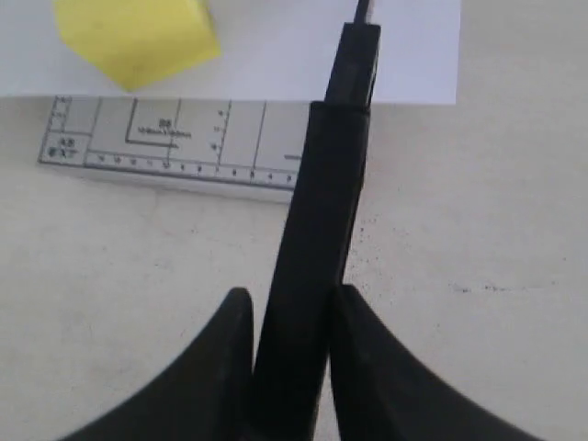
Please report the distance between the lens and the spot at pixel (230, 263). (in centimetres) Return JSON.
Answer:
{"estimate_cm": 26.7}
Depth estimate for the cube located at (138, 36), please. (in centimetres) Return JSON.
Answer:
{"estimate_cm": 21.7}
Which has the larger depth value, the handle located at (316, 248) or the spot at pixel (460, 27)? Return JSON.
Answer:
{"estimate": "spot at pixel (460, 27)"}
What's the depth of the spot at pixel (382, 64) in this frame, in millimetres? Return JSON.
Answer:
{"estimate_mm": 260}
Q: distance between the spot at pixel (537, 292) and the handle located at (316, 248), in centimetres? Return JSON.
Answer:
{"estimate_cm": 17.2}
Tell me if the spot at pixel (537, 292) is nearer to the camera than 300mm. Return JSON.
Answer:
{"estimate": true}
